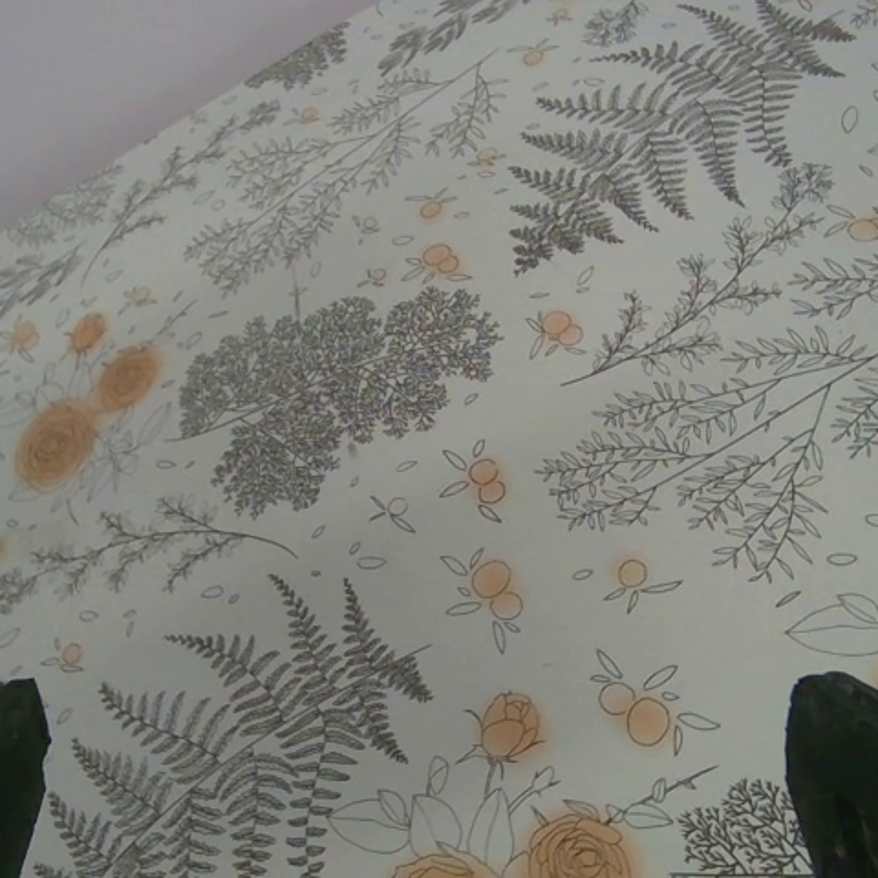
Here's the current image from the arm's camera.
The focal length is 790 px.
Input: Is the flowered table cover seen at x=352, y=366 on the left or right of the gripper as seen in the photo?
Output: From what I can see, left.
Input: Work out how far the flowered table cover seen at x=352, y=366 is from the camera's viewpoint.
Output: 302mm from the camera.
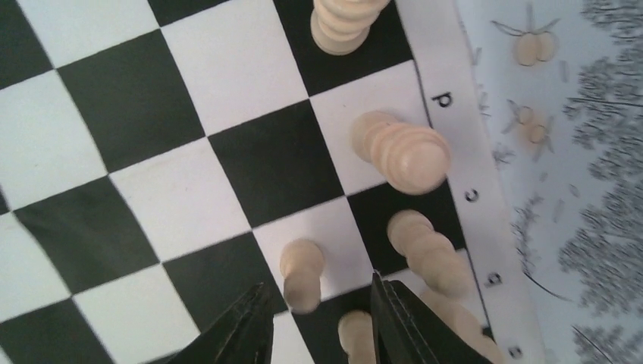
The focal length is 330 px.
Input: Work out how far the pale pawn is from the camera's viewpoint.
Output: 104mm from the camera.
